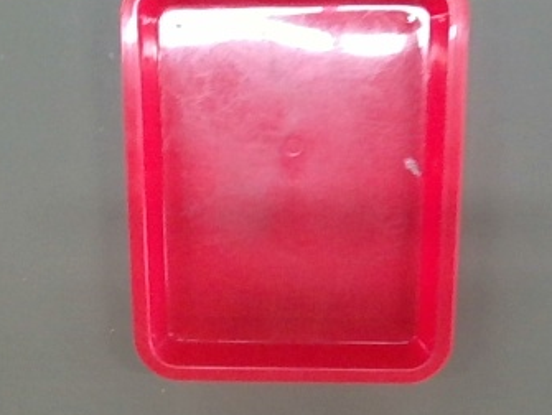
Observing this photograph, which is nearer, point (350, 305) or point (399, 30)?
point (399, 30)

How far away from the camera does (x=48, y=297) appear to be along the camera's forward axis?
56.4 centimetres

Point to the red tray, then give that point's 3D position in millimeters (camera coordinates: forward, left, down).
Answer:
(139, 195), at (514, 110, -10)

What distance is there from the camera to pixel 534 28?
50.7cm

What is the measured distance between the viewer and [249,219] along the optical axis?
1.777 feet

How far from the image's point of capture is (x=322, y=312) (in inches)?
21.68

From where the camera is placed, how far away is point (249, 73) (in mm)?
521

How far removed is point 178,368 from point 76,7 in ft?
1.01

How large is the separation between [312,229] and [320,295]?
5.8 centimetres

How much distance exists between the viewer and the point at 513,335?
0.55 metres

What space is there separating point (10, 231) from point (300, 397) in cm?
29.4

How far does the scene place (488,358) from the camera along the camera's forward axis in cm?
55.4

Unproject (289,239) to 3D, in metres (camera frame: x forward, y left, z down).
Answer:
(0.543, -0.011, 0.027)

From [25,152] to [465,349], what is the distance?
41.6cm

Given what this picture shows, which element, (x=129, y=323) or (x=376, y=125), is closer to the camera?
(x=376, y=125)

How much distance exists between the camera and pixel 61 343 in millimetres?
571

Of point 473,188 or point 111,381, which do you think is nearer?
point 473,188

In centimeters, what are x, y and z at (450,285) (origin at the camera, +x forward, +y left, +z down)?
(51.6, -14.2, 6.4)
